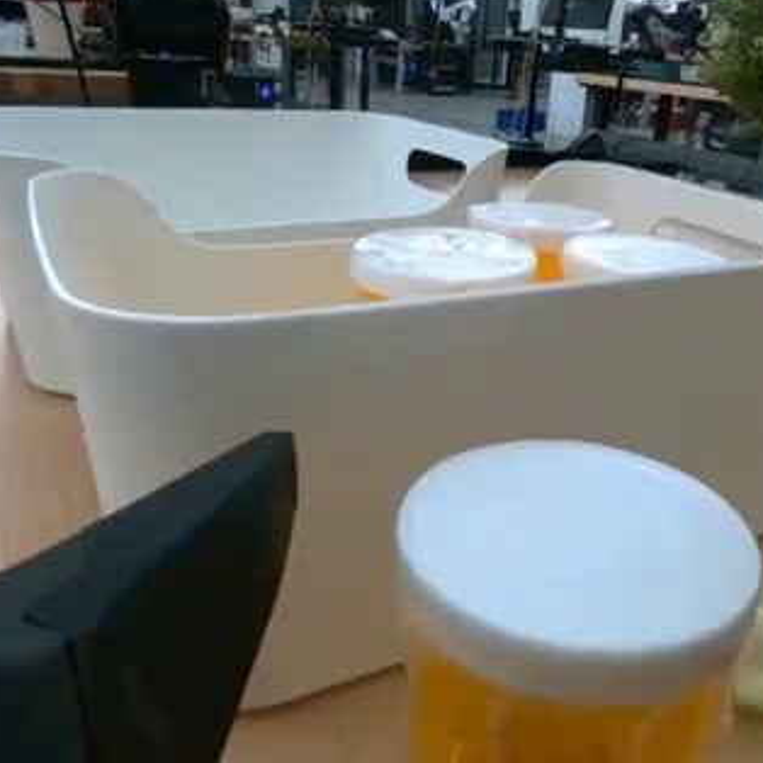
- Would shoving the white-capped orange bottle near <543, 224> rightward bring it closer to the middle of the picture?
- no
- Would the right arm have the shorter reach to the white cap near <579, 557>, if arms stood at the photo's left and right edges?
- yes
